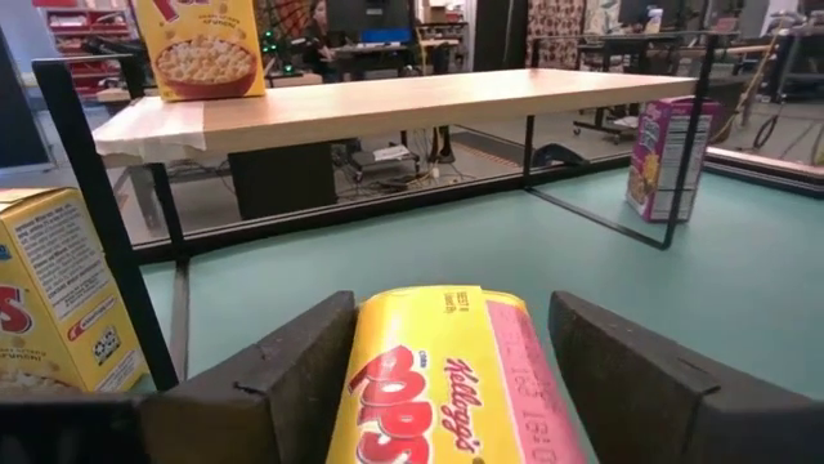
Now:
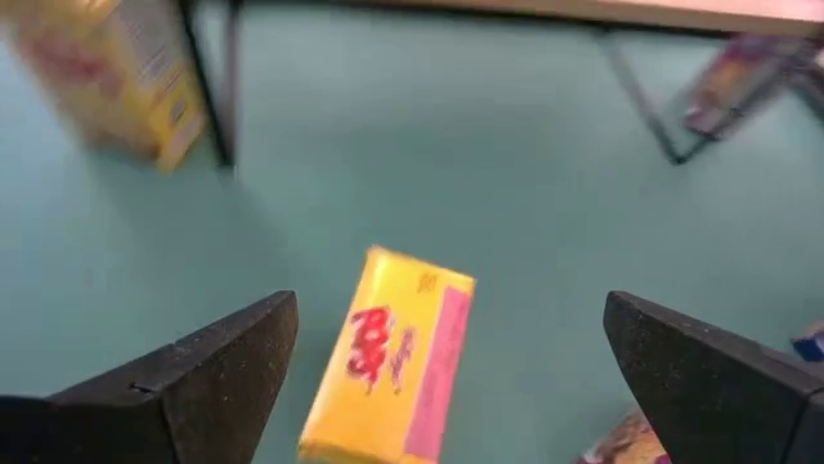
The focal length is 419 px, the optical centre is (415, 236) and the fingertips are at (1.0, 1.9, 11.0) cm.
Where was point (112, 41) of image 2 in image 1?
[12, 266]
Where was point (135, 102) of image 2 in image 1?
[49, 332]
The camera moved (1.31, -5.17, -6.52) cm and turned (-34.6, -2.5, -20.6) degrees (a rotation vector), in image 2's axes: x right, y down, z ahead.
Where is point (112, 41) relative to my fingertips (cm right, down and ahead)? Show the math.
In image 1: (12, 266)
Lens distortion: small
Without the rotation = (12, 266) rotated by (34.6, 2.5, 20.6) degrees = (8, -194)
Parallax in y = -194 - 41 = -235 px
Pixels from centre = -194 - 236 = -430 px
Depth = (focal length × move down - pixels from centre × move ahead) / parallax = (419 × (-5.17) - (-430) × (-6.52)) / (-235) = (-2166.23 - 2803.6) / (-235) = -4969.83 / (-235) = 21.1 cm
Right of the camera ≈ -15.5 cm
Down from the camera ≈ -9.9 cm
From the fingertips = (right, down, depth) - fingertips = (-15.5, -9.9, 21.1) - (1.0, 1.9, 11.0) = (-16.5, -11.8, 10.1) cm
Between the fingers? no
